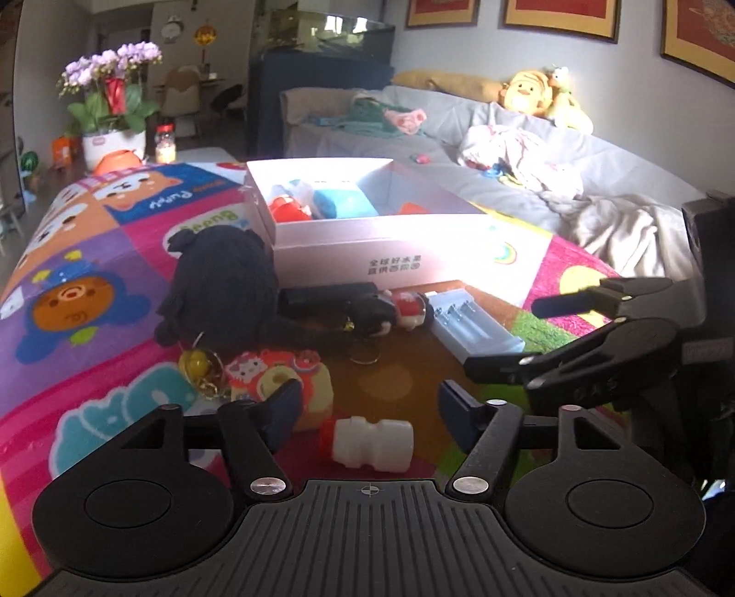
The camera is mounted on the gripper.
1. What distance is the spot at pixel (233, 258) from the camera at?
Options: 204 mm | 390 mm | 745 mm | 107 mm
204 mm
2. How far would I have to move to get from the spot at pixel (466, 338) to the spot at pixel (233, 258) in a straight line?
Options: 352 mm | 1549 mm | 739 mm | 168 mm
168 mm
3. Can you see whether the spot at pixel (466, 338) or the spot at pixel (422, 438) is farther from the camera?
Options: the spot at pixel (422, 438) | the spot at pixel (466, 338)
the spot at pixel (466, 338)
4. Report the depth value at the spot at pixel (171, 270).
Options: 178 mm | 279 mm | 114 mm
279 mm
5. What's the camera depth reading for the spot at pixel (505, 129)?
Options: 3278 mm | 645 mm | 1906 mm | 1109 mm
1109 mm
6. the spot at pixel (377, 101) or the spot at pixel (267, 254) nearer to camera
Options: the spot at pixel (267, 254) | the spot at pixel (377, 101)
the spot at pixel (267, 254)
